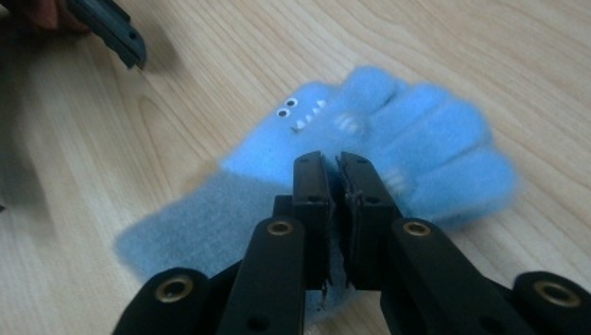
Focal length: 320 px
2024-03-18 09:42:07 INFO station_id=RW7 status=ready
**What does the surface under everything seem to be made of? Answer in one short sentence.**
It seems to be made of wood, or something with a wood-grain finish.

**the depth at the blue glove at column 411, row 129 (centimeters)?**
Approx. 10.2 cm

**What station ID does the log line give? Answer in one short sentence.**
The station ID is RW7.

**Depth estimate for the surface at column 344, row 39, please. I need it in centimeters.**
Approx. 16.5 cm

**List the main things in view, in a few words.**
Glove, black gripper jaws, another dark tool tip, tabletop

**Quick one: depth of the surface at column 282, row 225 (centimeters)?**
Approx. 7.4 cm

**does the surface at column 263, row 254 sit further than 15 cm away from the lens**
Nope

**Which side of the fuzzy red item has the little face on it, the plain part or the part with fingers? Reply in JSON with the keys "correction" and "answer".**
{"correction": "The fuzzy item is blue and grey-blue, not red.", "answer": "The face is on the brighter blue part with fingers."}

